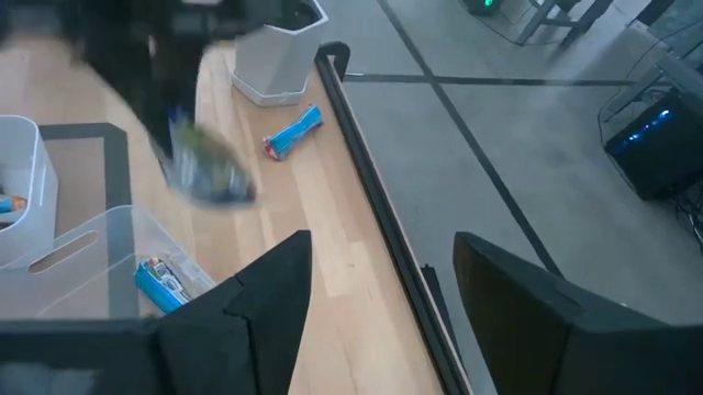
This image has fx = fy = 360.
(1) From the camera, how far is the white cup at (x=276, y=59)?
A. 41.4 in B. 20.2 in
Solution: B
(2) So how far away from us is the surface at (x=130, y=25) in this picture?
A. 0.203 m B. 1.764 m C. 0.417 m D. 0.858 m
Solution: A
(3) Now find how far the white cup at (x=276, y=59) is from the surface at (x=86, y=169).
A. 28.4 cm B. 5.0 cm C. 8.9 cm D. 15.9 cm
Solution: A
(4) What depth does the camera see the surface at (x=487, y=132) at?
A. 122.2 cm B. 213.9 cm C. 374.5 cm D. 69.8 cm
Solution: B
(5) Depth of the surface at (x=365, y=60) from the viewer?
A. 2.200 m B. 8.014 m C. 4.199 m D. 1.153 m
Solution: A
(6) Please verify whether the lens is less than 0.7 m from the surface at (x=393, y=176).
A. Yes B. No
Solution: B
